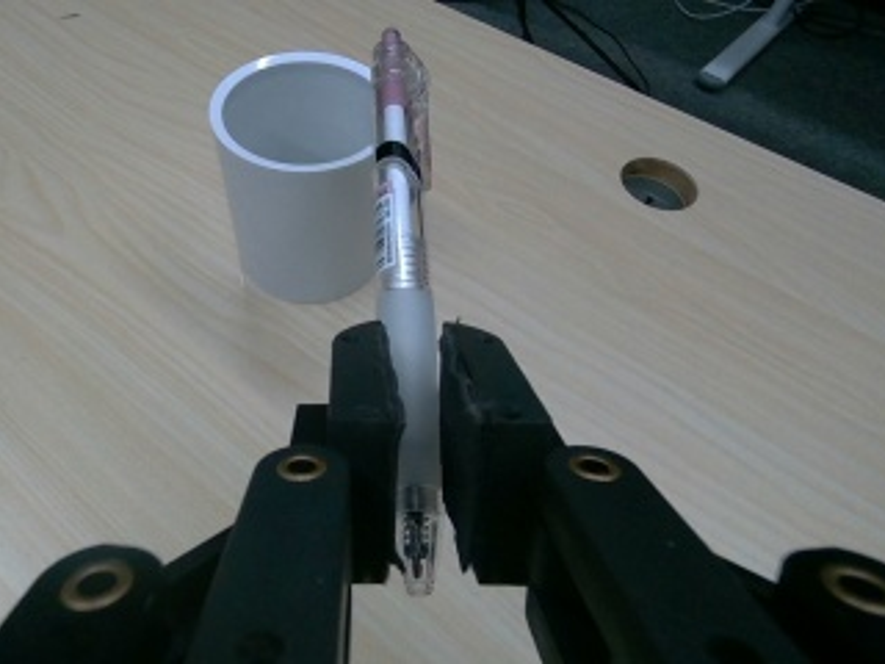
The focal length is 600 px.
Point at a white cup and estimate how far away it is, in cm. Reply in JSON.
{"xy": [291, 106], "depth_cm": 31.2}
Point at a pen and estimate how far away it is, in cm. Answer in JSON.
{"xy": [396, 70], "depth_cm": 16.7}
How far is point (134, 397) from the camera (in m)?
0.293
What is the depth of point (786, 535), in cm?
26.7
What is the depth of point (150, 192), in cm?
37.0
